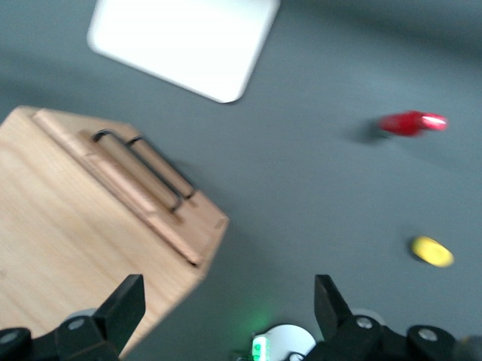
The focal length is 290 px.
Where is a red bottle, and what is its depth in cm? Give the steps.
Location: (410, 123)
Endpoints: (412, 110), (412, 136)
Span in the image = 136 - 110 = 26 px
Real span ≈ 4.9 cm
Depth = focal length × real span / span in the image = 290 × 4.9 / 26 = 54.7 cm
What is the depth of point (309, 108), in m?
0.675
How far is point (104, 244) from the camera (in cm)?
37.8
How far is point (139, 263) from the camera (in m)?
0.384
